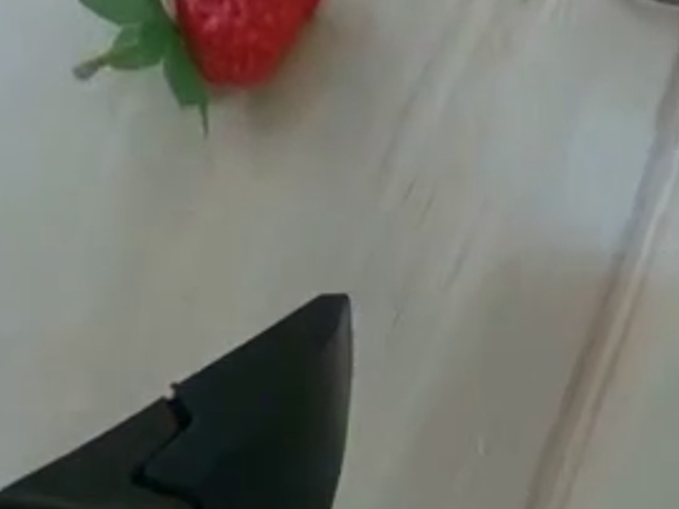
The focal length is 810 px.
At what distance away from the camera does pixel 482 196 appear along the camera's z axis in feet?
0.605

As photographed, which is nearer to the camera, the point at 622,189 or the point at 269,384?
the point at 269,384

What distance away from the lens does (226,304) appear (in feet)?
0.634

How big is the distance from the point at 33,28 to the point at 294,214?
0.075m

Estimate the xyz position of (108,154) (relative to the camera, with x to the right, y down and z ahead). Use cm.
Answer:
(-5.3, -2.4, 19.5)

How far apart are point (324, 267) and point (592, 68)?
77 millimetres

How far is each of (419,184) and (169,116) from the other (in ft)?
0.197

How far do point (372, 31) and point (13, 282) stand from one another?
0.101 metres

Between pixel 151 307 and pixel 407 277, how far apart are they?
0.194 feet

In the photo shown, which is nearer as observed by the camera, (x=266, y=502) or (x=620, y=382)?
(x=266, y=502)

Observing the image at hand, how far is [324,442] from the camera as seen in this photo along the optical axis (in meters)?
0.093

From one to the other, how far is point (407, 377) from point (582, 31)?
90 mm

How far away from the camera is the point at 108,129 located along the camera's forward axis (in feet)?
0.639

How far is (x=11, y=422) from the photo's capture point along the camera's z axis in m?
0.201

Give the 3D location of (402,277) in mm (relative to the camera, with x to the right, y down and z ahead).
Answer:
(15, 5, 188)

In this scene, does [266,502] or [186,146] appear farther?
[186,146]

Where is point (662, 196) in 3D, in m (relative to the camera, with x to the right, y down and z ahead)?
(0.075, -0.013, 0.179)

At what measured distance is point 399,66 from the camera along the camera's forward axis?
185 mm

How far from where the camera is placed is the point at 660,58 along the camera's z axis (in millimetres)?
177

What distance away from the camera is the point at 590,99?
18.0 cm

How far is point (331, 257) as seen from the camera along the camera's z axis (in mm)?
190
